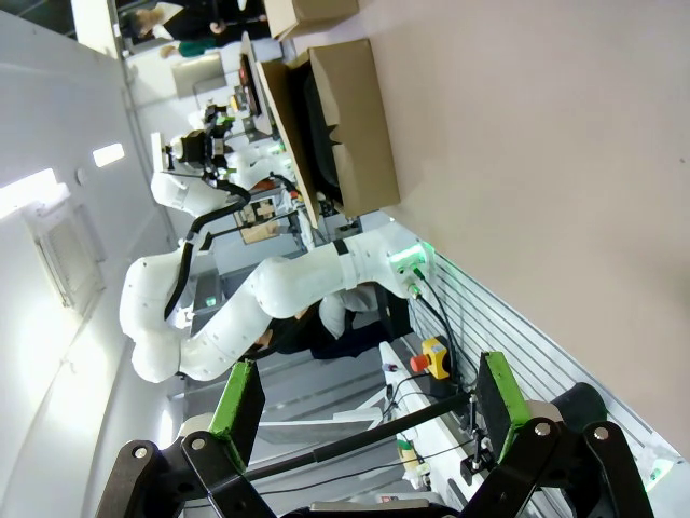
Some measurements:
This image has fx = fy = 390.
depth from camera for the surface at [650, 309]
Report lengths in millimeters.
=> Around 189 mm.
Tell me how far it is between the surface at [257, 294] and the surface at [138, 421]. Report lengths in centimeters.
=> About 286.4 cm.
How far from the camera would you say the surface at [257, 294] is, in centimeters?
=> The depth is 83.0 cm.
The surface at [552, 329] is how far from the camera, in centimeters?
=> 30.1 cm from the camera.
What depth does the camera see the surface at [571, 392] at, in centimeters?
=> 46.3 cm from the camera.
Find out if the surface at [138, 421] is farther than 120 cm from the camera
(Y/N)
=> Y.
